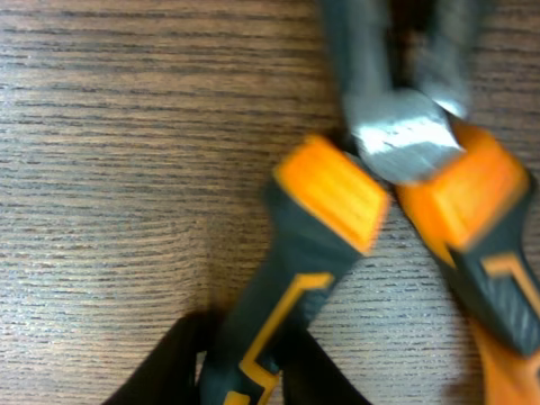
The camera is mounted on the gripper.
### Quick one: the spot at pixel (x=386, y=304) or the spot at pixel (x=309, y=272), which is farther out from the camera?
spot at pixel (x=386, y=304)

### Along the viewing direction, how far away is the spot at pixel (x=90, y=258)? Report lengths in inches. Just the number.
3.4

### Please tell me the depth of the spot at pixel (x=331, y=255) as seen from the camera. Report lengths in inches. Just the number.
2.8

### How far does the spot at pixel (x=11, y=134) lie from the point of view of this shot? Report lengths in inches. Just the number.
2.9

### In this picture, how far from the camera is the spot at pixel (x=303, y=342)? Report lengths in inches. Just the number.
3.1

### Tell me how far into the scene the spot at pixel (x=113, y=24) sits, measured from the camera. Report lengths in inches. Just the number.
2.7

